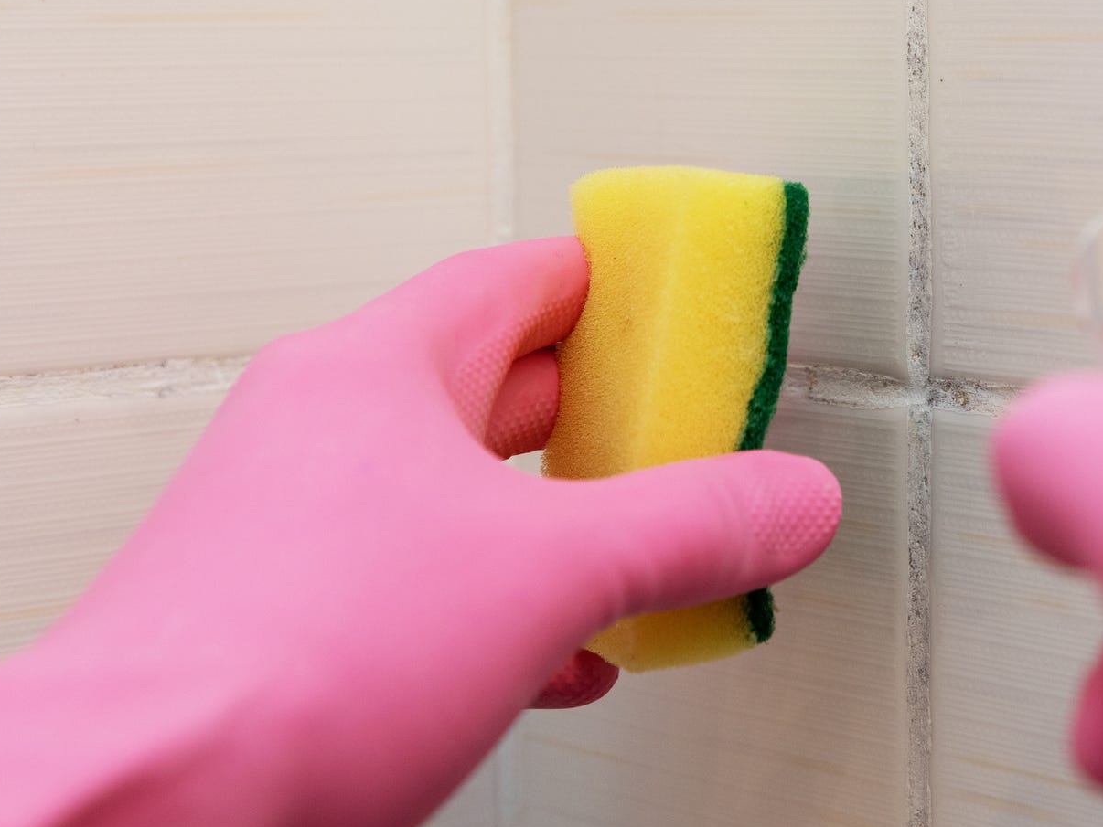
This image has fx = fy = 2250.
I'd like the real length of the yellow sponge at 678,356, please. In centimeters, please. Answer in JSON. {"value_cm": 9.2}
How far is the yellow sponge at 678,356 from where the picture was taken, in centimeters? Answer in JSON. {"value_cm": 41.5}
